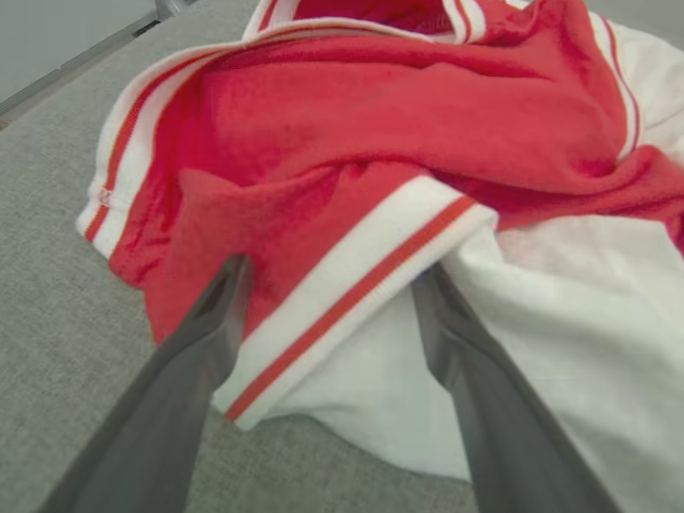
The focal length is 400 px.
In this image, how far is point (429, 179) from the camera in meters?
0.094

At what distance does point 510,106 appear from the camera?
0.371ft

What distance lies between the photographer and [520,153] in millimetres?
107

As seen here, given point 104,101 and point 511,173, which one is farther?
point 104,101

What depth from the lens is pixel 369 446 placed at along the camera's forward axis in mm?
108

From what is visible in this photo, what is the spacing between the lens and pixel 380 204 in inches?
3.62

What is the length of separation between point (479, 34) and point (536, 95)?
3.7 centimetres

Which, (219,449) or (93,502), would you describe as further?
(219,449)

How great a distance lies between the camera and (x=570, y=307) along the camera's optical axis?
3.56 inches

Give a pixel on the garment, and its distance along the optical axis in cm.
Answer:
(385, 103), 10.9 cm

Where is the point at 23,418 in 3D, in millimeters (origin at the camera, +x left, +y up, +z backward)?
(92, -47, -108)

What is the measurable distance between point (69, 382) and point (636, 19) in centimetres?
34.8

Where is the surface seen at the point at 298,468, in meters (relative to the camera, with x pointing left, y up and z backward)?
(0.012, -0.058, -0.109)

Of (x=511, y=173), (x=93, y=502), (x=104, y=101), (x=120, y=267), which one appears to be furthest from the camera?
(x=104, y=101)

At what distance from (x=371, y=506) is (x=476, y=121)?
108 millimetres

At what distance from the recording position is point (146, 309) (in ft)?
0.399

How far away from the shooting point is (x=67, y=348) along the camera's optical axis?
11.7 centimetres

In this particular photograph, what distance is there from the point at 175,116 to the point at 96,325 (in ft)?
0.238
